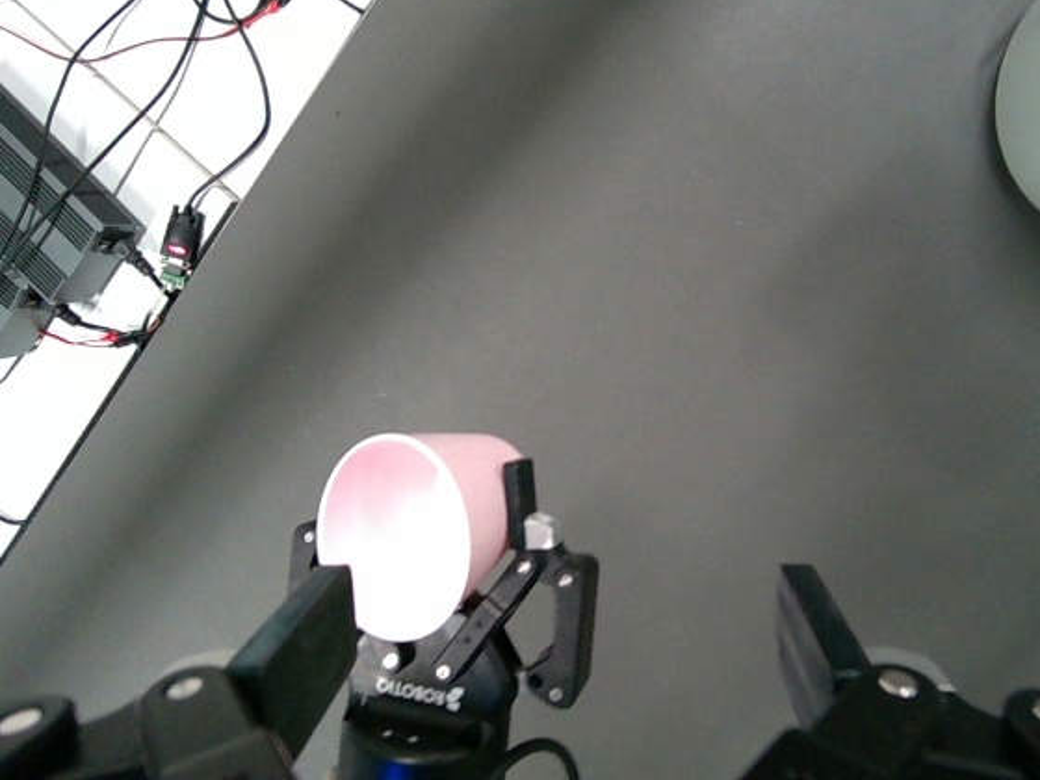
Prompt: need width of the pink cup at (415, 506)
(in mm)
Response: 85 mm

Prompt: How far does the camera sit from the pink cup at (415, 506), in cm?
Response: 34.2 cm

